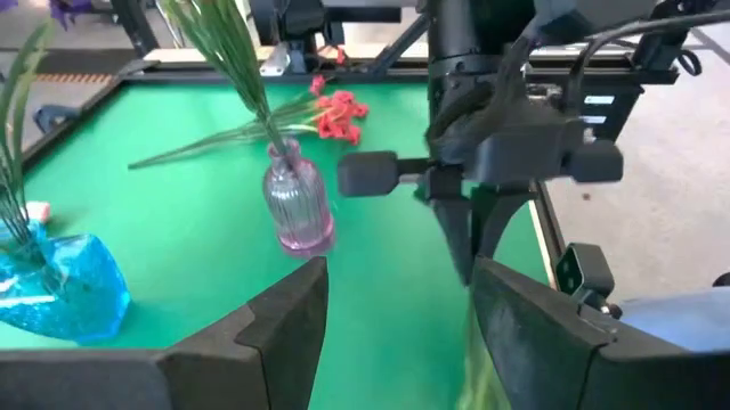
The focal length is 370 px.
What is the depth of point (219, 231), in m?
0.440
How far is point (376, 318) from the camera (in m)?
0.347
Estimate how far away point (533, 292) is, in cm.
8.0
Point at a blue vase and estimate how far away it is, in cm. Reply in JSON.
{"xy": [64, 294], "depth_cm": 29.1}
